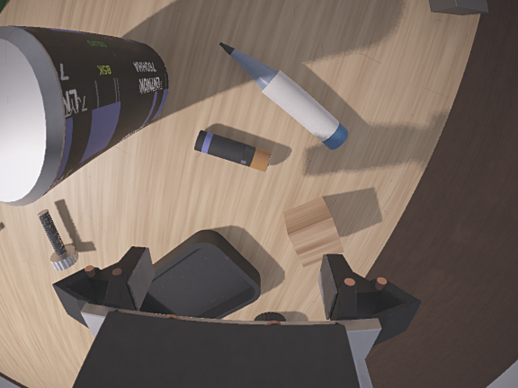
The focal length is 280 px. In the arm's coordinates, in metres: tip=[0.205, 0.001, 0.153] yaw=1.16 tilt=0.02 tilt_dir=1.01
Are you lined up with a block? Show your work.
Block: pixel (312, 232)
Where the gripper would land: (240, 195)
Offset right in the picture ≈ 0.050 m
Offset up in the picture ≈ -0.011 m
Picture right, in the arm's axes = (cos(yaw), sin(yaw)) = (cos(1.16), sin(1.16)) = (0.399, 0.917)
Picture up, in the arm's axes = (-sin(yaw), cos(yaw)) = (-0.917, 0.399)
Move = offset right * picture right + offset up * picture up = 0.050 * (0.399, 0.917) + (-0.011) * (-0.917, 0.399) = (0.030, 0.041) m
Goal = tip + move = (0.205, 0.001) + (0.030, 0.041) = (0.235, 0.042) m
Length of the move = sqrt(0.030^2 + 0.041^2) = 0.051 m
Lined up (within 0.02 m)? 0.051 >= 0.02, so no
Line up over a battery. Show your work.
Battery: pixel (232, 151)
Where the gripper would land: (240, 195)
Offset right in the picture ≈ -0.006 m
Offset up in the picture ≈ 0.038 m
Picture right, in the arm's axes = (cos(yaw), sin(yaw)) = (cos(1.16), sin(1.16)) = (0.399, 0.917)
Picture up, in the arm's axes = (-sin(yaw), cos(yaw)) = (-0.917, 0.399)
Move = offset right * picture right + offset up * picture up = -0.006 * (0.399, 0.917) + 0.038 * (-0.917, 0.399) = (-0.037, 0.010) m
Goal = tip + move = (0.205, 0.001) + (-0.037, 0.010) = (0.168, 0.011) m
Length of the move = sqrt((-0.037)^2 + 0.010^2) = 0.038 m
Already lined up (within 0.02 m)? 0.038 >= 0.02, so no
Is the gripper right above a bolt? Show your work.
Bolt: pixel (62, 252)
Where the gripper would land: (240, 195)
Offset right in the picture ≈ -0.166 m
Offset up in the picture ≈ -0.050 m
Picture right, in the arm's axes = (cos(yaw), sin(yaw)) = (cos(1.16), sin(1.16)) = (0.399, 0.917)
Picture up, in the arm's axes = (-sin(yaw), cos(yaw)) = (-0.917, 0.399)
Move = offset right * picture right + offset up * picture up = -0.166 * (0.399, 0.917) + (-0.050) * (-0.917, 0.399) = (-0.020, -0.172) m
Goal = tip + move = (0.205, 0.001) + (-0.020, -0.172) = (0.185, -0.171) m
Length of the move = sqrt((-0.020)^2 + (-0.172)^2) = 0.173 m
Lined up (within 0.02 m)? 0.173 >= 0.02, so no
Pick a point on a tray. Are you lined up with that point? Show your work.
Tray: pixel (202, 279)
Where the gripper would land: (240, 195)
Offset right in the picture ≈ -0.035 m
Offset up in the picture ≈ -0.083 m
Picture right, in the arm's axes = (cos(yaw), sin(yaw)) = (cos(1.16), sin(1.16)) = (0.399, 0.917)
Picture up, in the arm's axes = (-sin(yaw), cos(yaw)) = (-0.917, 0.399)
Move = offset right * picture right + offset up * picture up = -0.035 * (0.399, 0.917) + (-0.083) * (-0.917, 0.399) = (0.062, -0.065) m
Goal = tip + move = (0.205, 0.001) + (0.062, -0.065) = (0.267, -0.064) m
Length of the move = sqrt(0.062^2 + (-0.065)^2) = 0.090 m
Lined up (within 0.02 m)? 0.090 >= 0.02, so no
